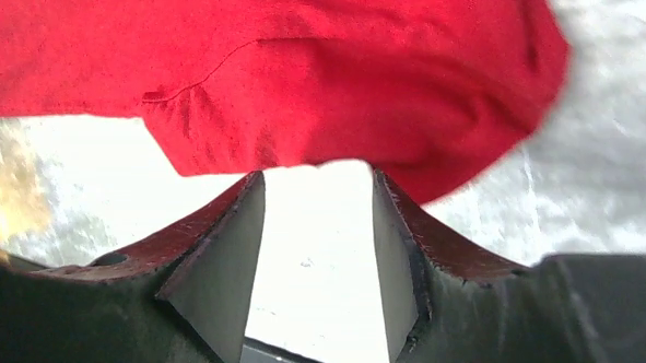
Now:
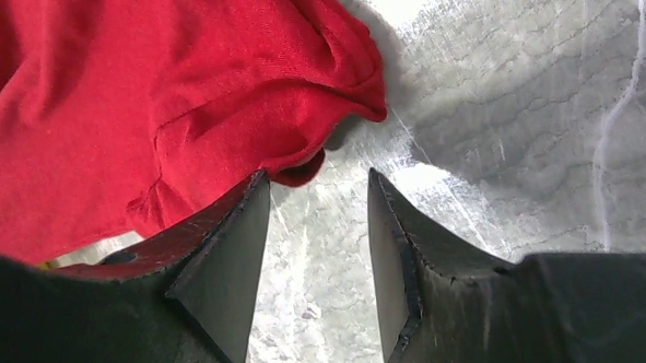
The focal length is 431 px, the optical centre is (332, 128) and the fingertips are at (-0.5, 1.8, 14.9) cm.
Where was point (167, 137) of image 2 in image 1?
[268, 54]
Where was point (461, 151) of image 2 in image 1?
[568, 192]
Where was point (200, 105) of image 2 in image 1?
[322, 37]
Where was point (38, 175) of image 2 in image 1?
[17, 18]
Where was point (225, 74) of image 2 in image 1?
[374, 21]
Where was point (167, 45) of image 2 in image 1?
out of view
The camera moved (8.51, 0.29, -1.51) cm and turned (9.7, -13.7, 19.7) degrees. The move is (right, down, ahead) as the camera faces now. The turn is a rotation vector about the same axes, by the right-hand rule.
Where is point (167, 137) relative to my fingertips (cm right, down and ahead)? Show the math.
Same point in image 1: (268, 54)
Lens distortion: small
Corrected for the turn = (268, 54) rotated by (-9.7, 13.7, -19.7) degrees = (362, 135)
Disparity in x = 362 - 167 = 195 px
Pixels from centre = 362 - 332 = 30 px
Depth = (focal length * move right - pixels from centre * move ahead) / disparity = (431 * 8.51 - 30 * (-1.51)) / 195 = (3667.81 - (-45.3)) / 195 = 3713.11 / 195 = 19.0 cm
Right of the camera = (x - centre x) * depth / focal length = (167 - 332) * 19.0 / 431 = -7.3 cm
Down from the camera = (y - centre y) * depth / focal length = (137 - 128) * 19.0 / 431 = 0.4 cm
Offset = (right, down, depth) - fingertips = (-7.3, 0.4, 19.0) - (-0.5, 1.8, 14.9) = (-6.8, -1.4, 4.1) cm
Between the fingers? no
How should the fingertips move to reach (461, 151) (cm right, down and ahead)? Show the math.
Same point in image 1: (568, 192)
Lens distortion: small
Corrected for the turn = (568, 192) rotated by (-9.7, 13.7, -19.7) degrees = (758, 164)
Disparity in x = 758 - 461 = 297 px
Pixels from centre = 758 - 332 = 426 px
Depth = (focal length * move right - pixels from centre * move ahead) / disparity = (431 * 8.51 - 426 * (-1.51)) / 297 = (3667.81 - (-643.26)) / 297 = 4311.07 / 297 = 14.5 cm
Right of the camera = (x - centre x) * depth / focal length = (461 - 332) * 14.5 / 431 = 4.3 cm
Down from the camera = (y - centre y) * depth / focal length = (151 - 128) * 14.5 / 431 = 0.8 cm
Offset = (right, down, depth) - fingertips = (4.3, 0.8, 14.5) - (-0.5, 1.8, 14.9) = (4.8, -1.0, -0.4) cm
Between the fingers? maybe
